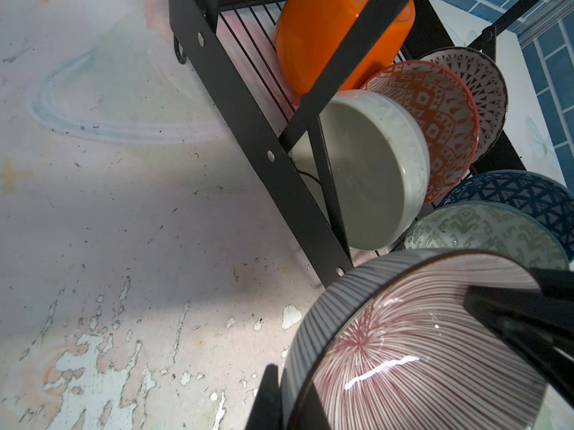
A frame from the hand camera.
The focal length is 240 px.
From the camera's point of view, is the dish rack located at [247, 123] more than 17 inches away? Return a boolean.
False
From the camera's point of view, is the spot at [27, 306] more than 4 inches away? Return a boolean.
True
From the camera's point of view, is the spot at [371, 28] more than 6 inches away? Return a boolean.
False
From the camera's point of view, is the spot at [133, 324] more than 4 inches away? Return a boolean.
True
From the camera's point of view, is the spot at [215, 231] more than 6 inches away? Return a boolean.
True
